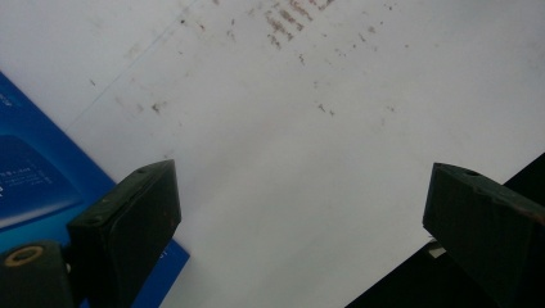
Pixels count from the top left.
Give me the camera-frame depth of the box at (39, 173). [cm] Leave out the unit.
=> 18.1
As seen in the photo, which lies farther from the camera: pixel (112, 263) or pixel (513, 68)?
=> pixel (513, 68)
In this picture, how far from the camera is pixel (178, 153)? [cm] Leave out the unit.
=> 23.2
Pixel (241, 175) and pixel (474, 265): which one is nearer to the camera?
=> pixel (474, 265)
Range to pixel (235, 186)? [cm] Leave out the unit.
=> 23.8
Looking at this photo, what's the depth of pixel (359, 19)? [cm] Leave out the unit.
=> 22.0
